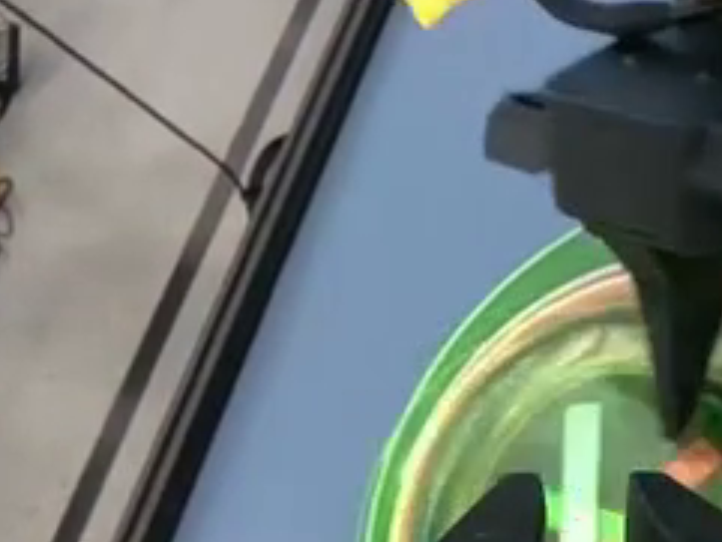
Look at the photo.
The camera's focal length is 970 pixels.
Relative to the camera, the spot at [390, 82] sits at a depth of 57.4 cm.
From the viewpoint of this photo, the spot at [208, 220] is 218.3 cm away.
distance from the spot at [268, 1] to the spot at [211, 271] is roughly 80.1 cm
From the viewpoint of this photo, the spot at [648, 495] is 9.4 cm away.
